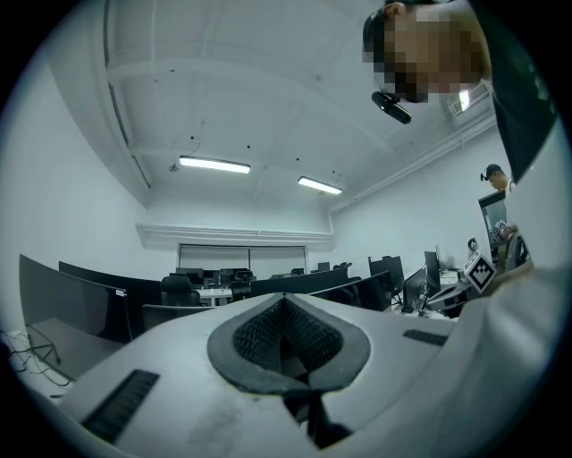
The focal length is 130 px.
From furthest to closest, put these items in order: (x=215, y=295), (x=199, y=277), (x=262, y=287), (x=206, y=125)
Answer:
1. (x=199, y=277)
2. (x=215, y=295)
3. (x=206, y=125)
4. (x=262, y=287)

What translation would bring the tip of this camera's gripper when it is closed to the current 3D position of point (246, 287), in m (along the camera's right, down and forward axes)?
(-0.724, 1.040, 2.198)

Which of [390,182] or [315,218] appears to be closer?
[390,182]

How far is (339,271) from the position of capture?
2.583ft

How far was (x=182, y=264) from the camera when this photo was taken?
292.4 cm

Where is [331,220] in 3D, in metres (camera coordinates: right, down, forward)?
(1.547, -0.259, 4.401)

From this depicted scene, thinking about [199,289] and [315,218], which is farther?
[315,218]

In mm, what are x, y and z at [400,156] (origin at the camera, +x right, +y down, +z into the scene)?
(2883, -1779, 2516)

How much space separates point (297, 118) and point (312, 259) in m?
3.852

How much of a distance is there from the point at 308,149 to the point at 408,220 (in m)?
2.869

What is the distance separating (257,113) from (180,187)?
2.709 m

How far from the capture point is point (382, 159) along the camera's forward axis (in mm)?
2834

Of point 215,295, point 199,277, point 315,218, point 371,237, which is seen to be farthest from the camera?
point 315,218

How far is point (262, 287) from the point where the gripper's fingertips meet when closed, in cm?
52.5

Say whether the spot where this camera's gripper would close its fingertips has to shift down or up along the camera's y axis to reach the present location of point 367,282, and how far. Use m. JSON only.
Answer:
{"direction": "down", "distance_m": 0.113}

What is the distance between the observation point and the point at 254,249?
12.597 feet

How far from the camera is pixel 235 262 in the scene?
138.86 inches

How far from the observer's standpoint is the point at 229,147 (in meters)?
2.323

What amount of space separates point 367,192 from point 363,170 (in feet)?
2.073

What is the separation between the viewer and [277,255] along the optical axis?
13.389ft

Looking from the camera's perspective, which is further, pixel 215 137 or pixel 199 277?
pixel 199 277

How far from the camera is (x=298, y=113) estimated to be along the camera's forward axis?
6.057 feet

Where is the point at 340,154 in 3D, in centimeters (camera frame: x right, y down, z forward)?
(128.4, -170.6, 275.2)

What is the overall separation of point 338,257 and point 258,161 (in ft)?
12.269

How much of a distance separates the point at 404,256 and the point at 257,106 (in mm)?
4278

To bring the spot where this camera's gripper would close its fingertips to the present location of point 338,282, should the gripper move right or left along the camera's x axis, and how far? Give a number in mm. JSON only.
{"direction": "right", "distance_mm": 317}

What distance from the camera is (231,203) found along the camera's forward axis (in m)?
3.437
